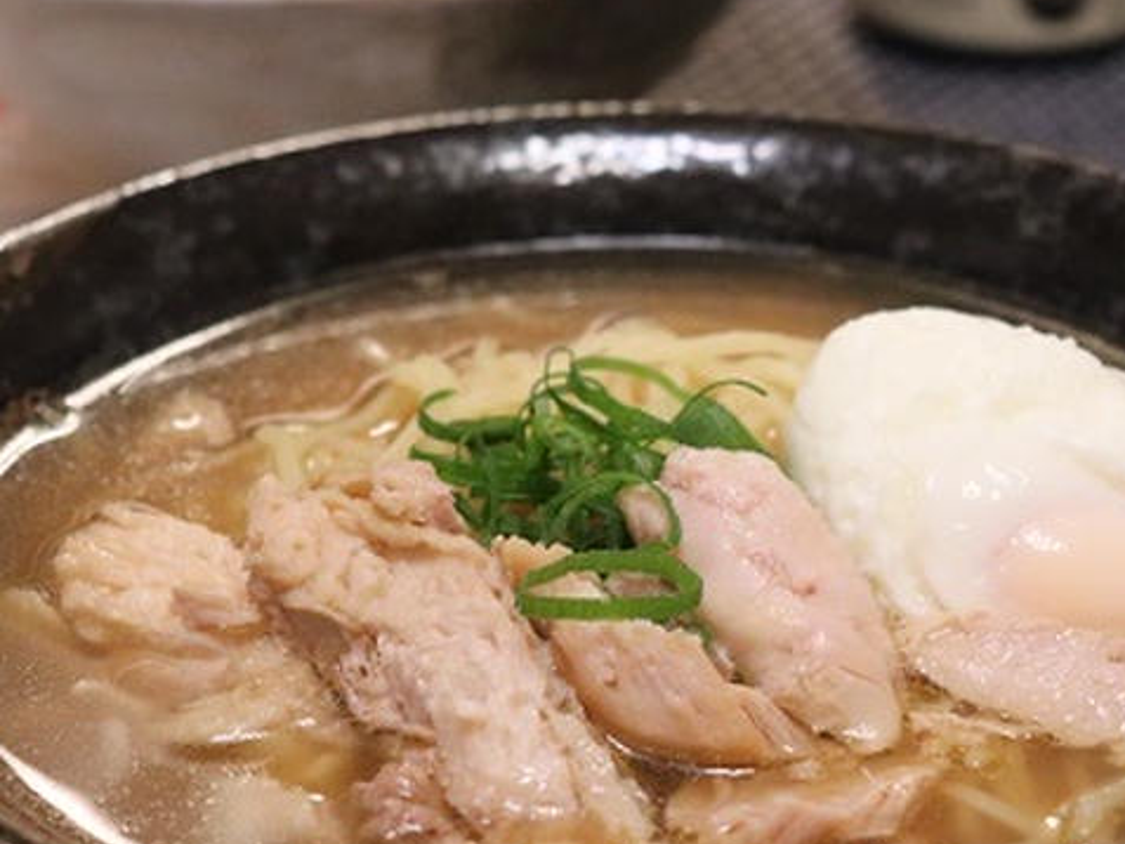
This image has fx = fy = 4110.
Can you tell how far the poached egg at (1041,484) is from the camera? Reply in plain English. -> Somewhere near 57 centimeters.
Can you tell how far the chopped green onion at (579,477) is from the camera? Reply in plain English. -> Somewhere near 57 centimeters.
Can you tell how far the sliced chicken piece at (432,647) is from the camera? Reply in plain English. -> Somewhere near 54 centimeters.
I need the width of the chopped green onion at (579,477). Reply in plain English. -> My estimate is 5 centimeters.
